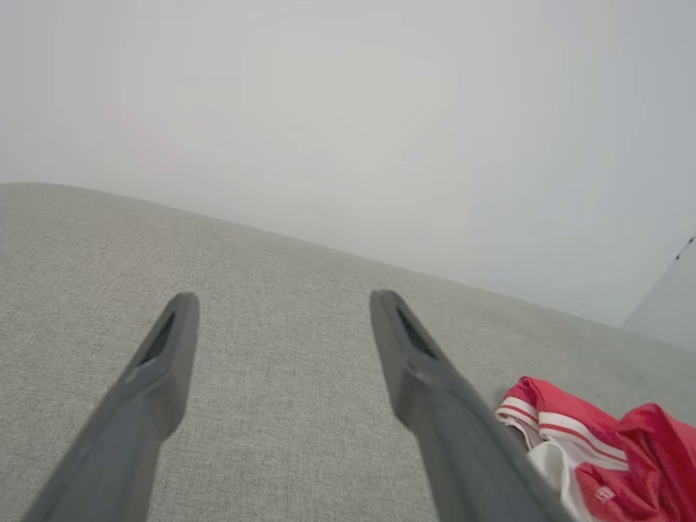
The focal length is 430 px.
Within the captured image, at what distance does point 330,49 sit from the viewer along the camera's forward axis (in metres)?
0.55

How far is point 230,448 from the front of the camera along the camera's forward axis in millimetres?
237

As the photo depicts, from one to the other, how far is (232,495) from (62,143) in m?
0.55

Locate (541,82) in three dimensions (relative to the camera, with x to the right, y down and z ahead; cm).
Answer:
(26.9, -25.0, 61.7)

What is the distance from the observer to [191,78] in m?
0.53

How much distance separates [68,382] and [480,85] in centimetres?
59.7

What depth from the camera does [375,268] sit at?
19.81 inches

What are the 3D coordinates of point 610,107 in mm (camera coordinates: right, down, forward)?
(379, -223, 653)

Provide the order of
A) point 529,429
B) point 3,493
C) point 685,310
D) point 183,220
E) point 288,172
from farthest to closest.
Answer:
point 685,310 → point 288,172 → point 183,220 → point 529,429 → point 3,493

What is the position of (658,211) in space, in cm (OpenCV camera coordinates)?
(50.9, -8.3, 76.1)

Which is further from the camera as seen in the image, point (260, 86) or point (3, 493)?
point (260, 86)

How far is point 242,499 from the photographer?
0.717 ft

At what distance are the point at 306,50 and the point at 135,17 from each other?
0.723 ft

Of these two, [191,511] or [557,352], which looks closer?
[191,511]

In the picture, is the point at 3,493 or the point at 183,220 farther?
the point at 183,220

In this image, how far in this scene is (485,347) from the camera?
1.362 feet

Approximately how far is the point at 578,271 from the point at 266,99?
606 millimetres

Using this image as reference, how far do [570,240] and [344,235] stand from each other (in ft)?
1.25

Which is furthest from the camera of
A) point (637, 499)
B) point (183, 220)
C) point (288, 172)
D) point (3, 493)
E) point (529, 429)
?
point (288, 172)

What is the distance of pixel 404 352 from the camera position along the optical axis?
0.282 ft

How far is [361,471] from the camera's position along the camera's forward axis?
0.842 ft

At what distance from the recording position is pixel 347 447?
266mm

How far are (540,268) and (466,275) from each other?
128 millimetres
